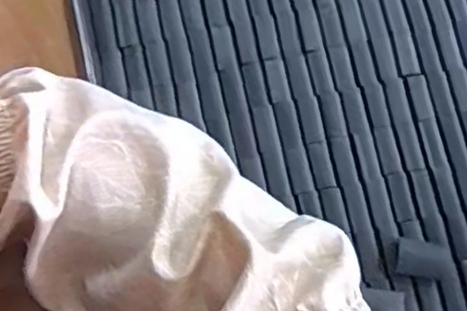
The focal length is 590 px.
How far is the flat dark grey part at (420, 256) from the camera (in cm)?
37.4
